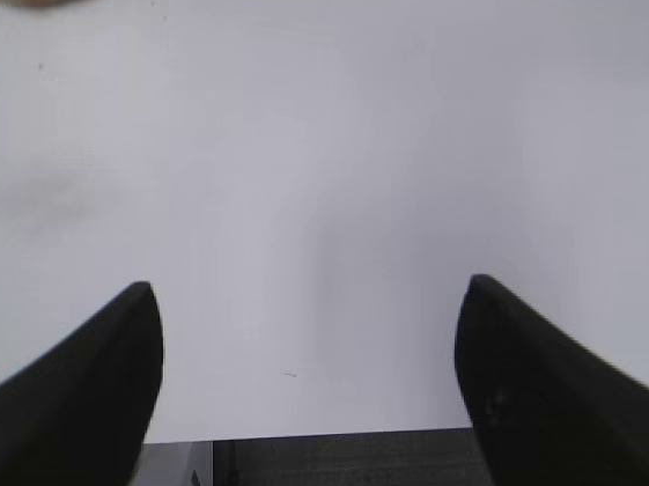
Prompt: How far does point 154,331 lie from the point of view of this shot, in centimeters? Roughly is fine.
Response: 11cm

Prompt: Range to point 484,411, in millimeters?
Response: 111mm

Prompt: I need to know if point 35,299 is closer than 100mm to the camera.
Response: Nope

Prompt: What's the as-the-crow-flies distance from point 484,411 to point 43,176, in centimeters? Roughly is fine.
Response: 25cm

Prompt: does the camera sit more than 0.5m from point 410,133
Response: Nope

